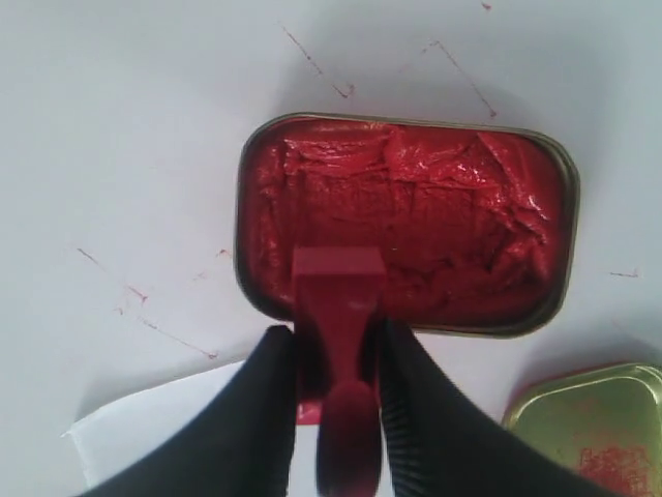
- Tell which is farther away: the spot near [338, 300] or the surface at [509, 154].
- The surface at [509, 154].
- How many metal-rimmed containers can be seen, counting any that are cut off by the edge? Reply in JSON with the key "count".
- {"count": 2}
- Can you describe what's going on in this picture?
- A dark gripper reaches in from the bottom of the view, with a red object between its fingers, over a pale surface with thin red marks scattered on it. In front of it is a rounded rectangular container with a glossy, wrinkled red inside. Part of another metal-rimmed container shows at the lower right, and a white sheet lies near the bottom left.
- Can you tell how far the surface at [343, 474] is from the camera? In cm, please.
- 10.2 centimetres.
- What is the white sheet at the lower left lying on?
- It is lying on the pale, red-streaked surface.
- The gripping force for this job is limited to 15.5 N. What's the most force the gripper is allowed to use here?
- The gripper may use at most 15.5 N.
